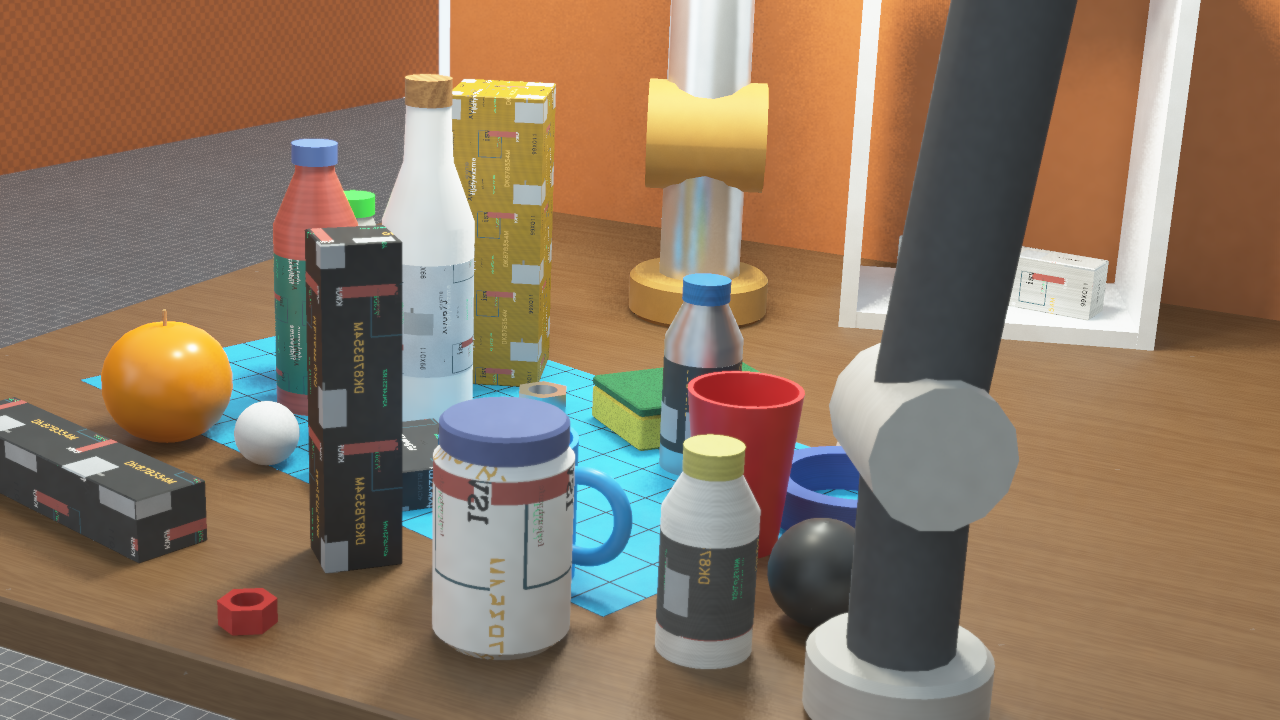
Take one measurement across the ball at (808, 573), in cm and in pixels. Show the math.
Physical span ≈ 5.4 cm
Opposite edges: (804, 624), (813, 518)
Span in pixels = √((813 − 804)² + (624 − 518)²) = 106 px
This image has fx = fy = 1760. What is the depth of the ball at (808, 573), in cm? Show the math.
Depth = focal length × physical span / span in pixels = 1760 × 5.4 / 106 = 89.7 cm
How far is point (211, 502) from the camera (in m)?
1.037
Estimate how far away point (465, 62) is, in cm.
180.9
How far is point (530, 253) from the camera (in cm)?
123.2
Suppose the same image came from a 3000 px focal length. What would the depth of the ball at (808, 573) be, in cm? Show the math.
Depth = focal length × physical span / span in pixels = 3000 × 5.4 / 106 = 152.8 cm
